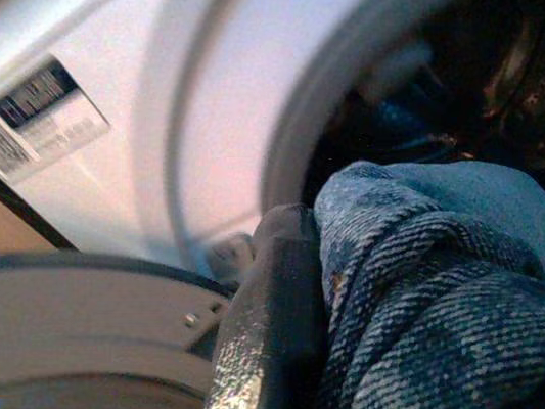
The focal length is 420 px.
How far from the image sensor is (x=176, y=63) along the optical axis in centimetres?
21.6

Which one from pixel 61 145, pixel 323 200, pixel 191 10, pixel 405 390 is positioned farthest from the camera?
pixel 61 145

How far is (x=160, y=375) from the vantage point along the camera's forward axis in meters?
0.27

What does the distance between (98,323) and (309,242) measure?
0.697 feet

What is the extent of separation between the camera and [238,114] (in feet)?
0.78

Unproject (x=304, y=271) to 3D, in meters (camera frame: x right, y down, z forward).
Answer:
(0.005, 0.010, 0.063)

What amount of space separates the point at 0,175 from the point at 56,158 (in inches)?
1.99

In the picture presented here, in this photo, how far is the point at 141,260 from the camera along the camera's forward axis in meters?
0.25

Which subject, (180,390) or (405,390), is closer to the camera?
(405,390)

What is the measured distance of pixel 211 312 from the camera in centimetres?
26.6

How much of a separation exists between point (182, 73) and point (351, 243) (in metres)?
0.18

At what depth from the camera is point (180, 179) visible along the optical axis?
253 millimetres

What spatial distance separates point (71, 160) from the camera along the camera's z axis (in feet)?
0.85

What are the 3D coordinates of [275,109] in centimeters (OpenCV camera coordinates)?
(0.2, -5.5, 24.0)

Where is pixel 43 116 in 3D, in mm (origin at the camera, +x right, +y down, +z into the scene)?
(-132, -51, 247)

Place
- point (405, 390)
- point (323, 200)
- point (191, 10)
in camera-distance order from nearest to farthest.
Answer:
point (405, 390) < point (323, 200) < point (191, 10)

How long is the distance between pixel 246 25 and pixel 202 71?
0.03 metres

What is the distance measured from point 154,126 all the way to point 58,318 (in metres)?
0.12

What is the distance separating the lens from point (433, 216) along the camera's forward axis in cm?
5.8

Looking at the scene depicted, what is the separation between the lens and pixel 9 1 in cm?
21.7

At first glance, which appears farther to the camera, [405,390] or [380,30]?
[380,30]

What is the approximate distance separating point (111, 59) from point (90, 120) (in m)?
0.04

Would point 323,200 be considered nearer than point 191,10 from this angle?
Yes
